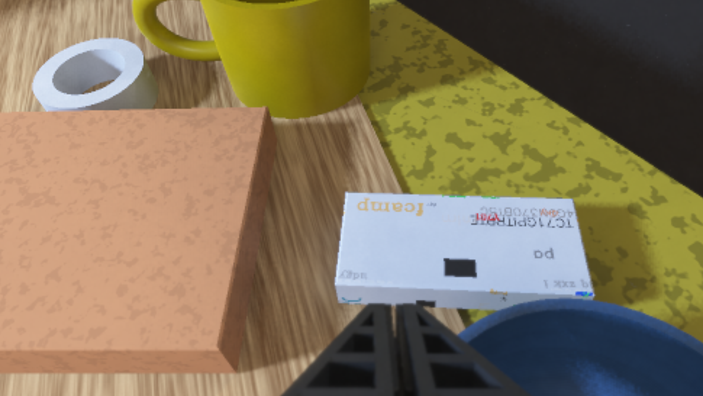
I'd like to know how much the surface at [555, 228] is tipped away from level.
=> 0 deg.
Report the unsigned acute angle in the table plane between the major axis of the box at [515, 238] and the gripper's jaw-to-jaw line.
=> 4 deg.
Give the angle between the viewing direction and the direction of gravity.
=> 36 deg.
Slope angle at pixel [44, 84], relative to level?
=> 0 deg.
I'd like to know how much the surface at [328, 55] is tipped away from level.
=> 89 deg.
